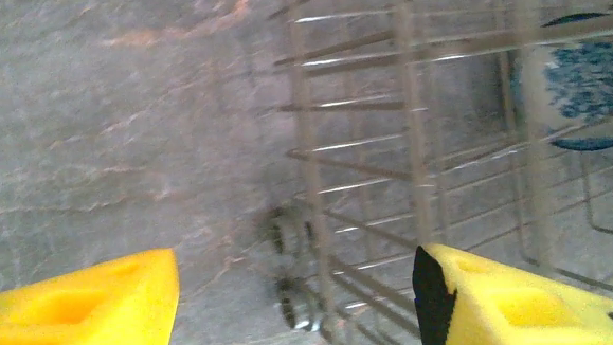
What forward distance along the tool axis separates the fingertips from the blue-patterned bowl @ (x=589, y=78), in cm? 29.5 centimeters.
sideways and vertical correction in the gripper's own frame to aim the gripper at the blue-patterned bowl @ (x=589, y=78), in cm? Right: 27.4 centimeters / down: 6.7 centimeters.
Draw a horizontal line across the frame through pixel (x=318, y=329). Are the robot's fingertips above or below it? Above.
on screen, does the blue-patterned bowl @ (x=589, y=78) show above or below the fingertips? Above.
